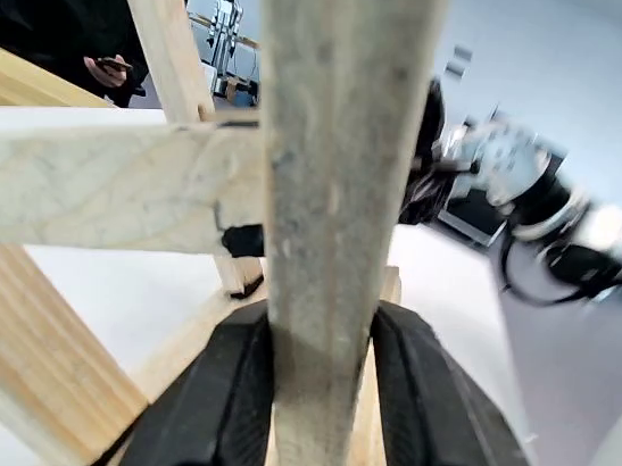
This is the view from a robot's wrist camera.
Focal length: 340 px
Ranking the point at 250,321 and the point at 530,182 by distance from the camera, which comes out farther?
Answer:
Between the point at 250,321 and the point at 530,182, the object deeper in the scene is the point at 530,182.
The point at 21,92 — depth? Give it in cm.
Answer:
The point at 21,92 sits 57.4cm from the camera.
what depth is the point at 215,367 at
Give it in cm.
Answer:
Measured from the camera, the point at 215,367 is 6.2cm away.
